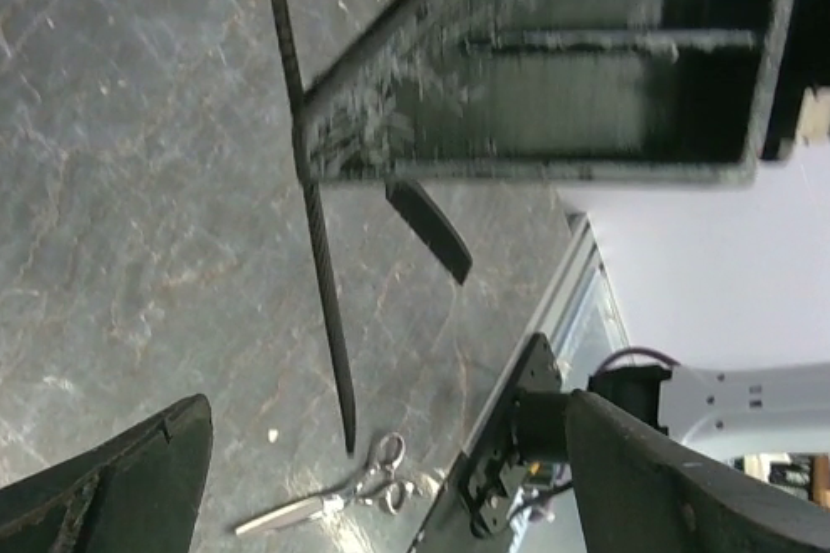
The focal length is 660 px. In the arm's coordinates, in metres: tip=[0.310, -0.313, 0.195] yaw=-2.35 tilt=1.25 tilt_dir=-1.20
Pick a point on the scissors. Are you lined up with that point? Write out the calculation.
Scissors: at (373, 485)
Where the gripper would land if lowered straight down: (36, 424)
Error right in the picture ≈ 0.218 m
Error up in the picture ≈ -0.036 m
Picture right, in the arm's axes = (cos(yaw), sin(yaw)) = (cos(-2.35), sin(-2.35)) = (-0.703, -0.711)
Picture up, in the arm's axes = (-sin(yaw), cos(yaw)) = (0.711, -0.703)
Move = error right × picture right + error up × picture up = 0.218 × (-0.703, -0.711) + (-0.036) × (0.711, -0.703) = (-0.179, -0.130) m
Goal = tip + move = (0.310, -0.313) + (-0.179, -0.130) = (0.131, -0.443) m
Distance to move = √((-0.179)² + (-0.130)²) = 0.221 m
Lined up (within 0.02 m)? 0.221 ≥ 0.02, so no
